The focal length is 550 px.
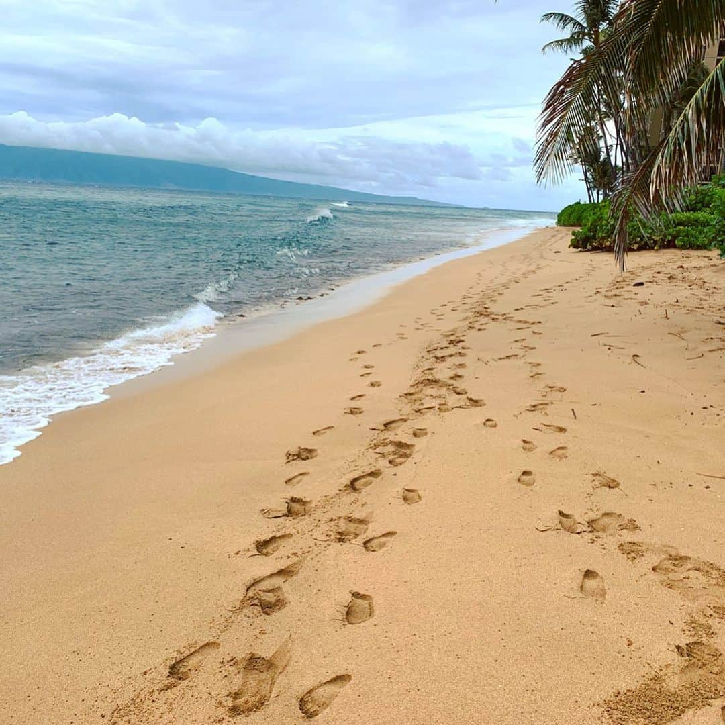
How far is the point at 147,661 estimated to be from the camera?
1.88m

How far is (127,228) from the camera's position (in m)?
26.8

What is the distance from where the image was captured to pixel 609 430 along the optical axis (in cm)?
336

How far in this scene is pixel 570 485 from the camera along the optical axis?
2.75m

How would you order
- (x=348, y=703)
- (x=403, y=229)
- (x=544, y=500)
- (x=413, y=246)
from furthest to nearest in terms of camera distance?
(x=403, y=229) > (x=413, y=246) > (x=544, y=500) > (x=348, y=703)

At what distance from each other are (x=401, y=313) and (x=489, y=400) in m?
4.53

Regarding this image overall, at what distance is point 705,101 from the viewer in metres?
4.51

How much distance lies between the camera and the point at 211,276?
45.5ft

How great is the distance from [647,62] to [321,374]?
4.19 meters

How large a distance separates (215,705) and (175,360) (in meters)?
5.44

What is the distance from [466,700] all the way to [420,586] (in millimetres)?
524

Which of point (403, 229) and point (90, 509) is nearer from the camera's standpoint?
point (90, 509)

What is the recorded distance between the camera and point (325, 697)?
5.45 ft

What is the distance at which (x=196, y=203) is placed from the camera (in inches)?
2446

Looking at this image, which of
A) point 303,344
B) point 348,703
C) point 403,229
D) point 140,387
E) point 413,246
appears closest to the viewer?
point 348,703

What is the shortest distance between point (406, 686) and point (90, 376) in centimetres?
545

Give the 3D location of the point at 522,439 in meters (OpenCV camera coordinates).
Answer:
(0.98, 0.47, 3.33)

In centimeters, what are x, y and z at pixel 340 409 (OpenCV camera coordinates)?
(-17, 37, 426)

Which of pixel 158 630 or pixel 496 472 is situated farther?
pixel 496 472

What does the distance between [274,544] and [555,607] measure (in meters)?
1.25

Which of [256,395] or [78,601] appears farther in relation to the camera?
[256,395]

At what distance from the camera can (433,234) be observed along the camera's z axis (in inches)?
1267

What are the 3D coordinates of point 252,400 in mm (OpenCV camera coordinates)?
(-959, 331, 4762)
